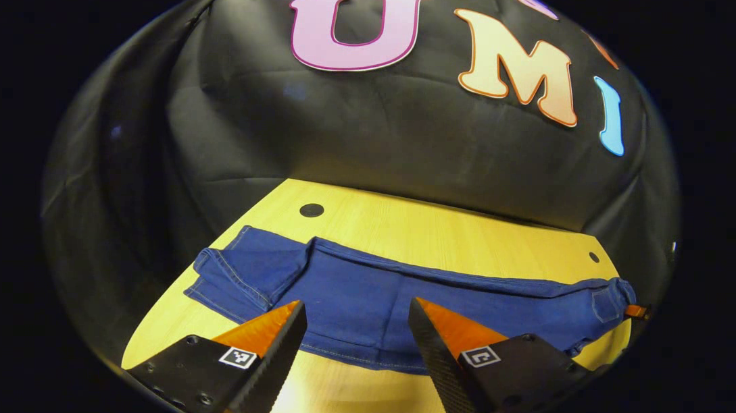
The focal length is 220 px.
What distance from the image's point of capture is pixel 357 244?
1.278ft

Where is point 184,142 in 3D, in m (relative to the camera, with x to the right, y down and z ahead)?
(-0.542, -0.231, 0.446)

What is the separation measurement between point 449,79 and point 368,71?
160mm

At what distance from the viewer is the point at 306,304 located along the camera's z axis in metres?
0.259

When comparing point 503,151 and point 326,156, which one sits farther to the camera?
point 326,156

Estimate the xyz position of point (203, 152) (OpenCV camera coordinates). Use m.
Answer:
(-0.480, -0.191, 0.485)

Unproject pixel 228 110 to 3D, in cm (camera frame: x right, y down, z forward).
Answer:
(-36.9, -30.1, 43.8)

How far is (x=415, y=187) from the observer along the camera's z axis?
1.673 feet

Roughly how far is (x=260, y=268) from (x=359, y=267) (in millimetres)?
159

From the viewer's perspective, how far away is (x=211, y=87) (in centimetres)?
39.1

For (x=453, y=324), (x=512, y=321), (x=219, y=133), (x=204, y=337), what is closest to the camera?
(x=453, y=324)

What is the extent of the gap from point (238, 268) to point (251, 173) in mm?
370

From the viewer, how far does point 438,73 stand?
328 millimetres

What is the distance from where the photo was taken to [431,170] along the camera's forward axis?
47.1cm

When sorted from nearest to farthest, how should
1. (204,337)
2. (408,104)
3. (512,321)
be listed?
(204,337) → (512,321) → (408,104)

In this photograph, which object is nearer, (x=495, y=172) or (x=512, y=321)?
(x=512, y=321)

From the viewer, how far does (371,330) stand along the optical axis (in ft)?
0.764

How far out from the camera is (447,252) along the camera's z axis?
1.270ft

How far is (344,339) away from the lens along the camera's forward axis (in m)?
0.217

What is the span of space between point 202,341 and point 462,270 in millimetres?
383

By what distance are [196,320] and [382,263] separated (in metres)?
0.311

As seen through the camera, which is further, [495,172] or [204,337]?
[495,172]

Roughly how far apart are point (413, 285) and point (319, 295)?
0.142 m
